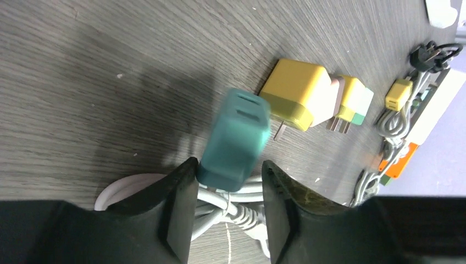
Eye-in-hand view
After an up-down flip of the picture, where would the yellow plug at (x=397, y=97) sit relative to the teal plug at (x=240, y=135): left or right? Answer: Right.
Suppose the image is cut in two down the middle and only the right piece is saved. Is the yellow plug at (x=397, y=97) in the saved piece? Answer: Yes.
